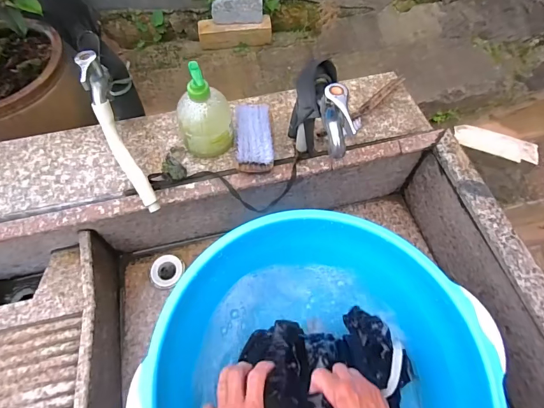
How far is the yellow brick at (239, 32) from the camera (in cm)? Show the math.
Edges: (198, 35), (271, 29)
Actual size ≈ 27.1 cm
Size in pixels = √((271 - 198)² + (35 - 29)²) = 73 px
Focal length ≈ 360 px
Depth = focal length · actual size / size in pixels = 360 · 27.1 / 73 = 133.6 cm
